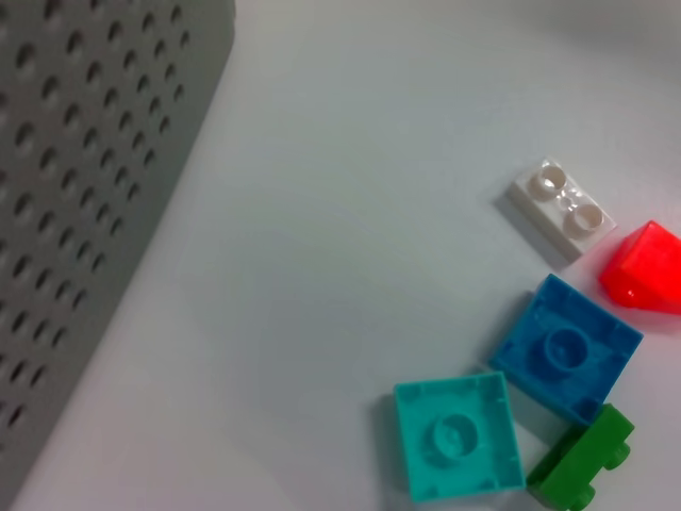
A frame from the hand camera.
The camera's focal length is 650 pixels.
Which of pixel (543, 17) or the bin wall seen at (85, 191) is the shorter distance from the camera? The bin wall seen at (85, 191)
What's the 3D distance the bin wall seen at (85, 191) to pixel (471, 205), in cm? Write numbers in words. Twelve centimetres
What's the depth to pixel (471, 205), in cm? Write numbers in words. Twenty-one centimetres
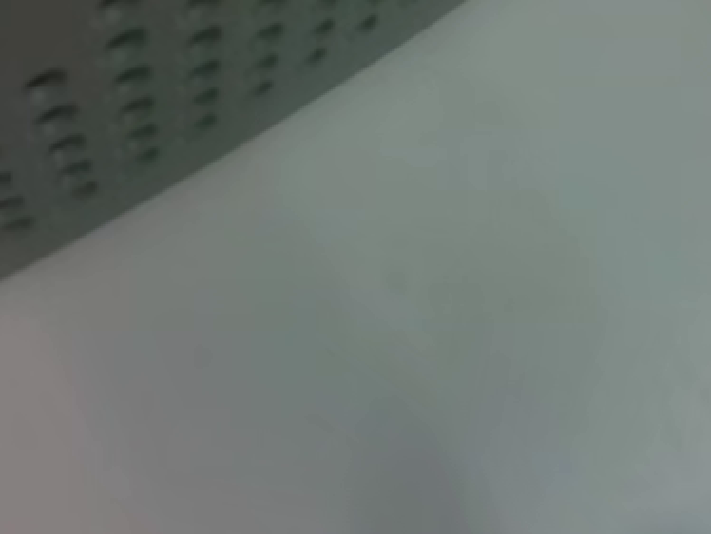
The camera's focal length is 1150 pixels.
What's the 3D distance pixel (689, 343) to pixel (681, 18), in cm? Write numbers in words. Seven centimetres
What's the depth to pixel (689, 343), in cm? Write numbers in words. Twenty-two centimetres
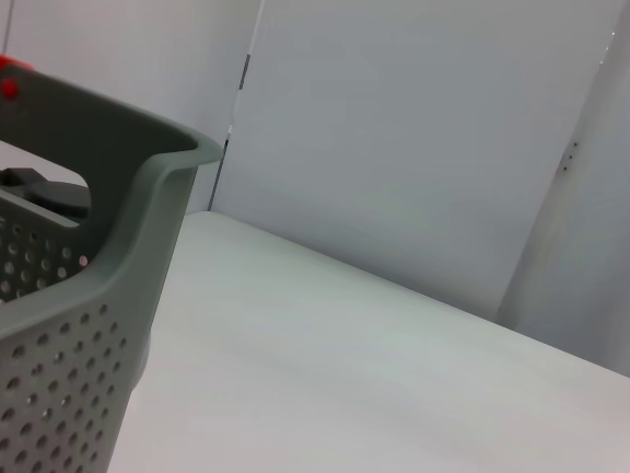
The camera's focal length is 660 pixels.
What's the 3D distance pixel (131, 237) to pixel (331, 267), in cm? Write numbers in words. Fifty-eight centimetres
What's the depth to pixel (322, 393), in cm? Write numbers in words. Forty-nine centimetres
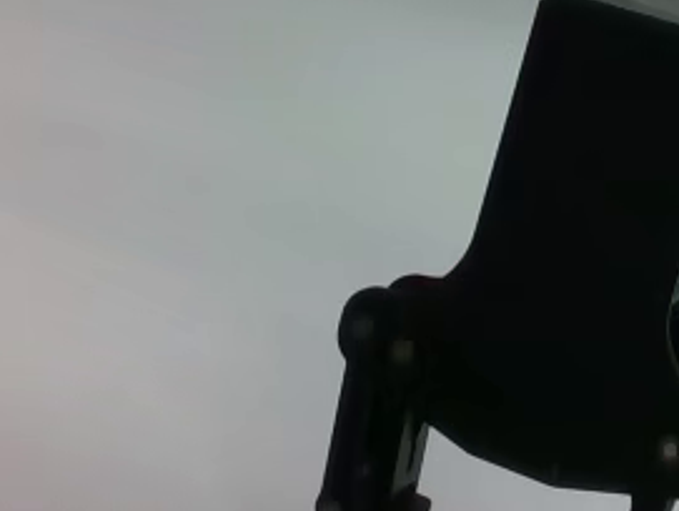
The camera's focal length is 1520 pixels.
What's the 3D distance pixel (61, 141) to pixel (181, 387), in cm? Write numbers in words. Fifteen centimetres
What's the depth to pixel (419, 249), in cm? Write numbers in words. Fifty centimetres
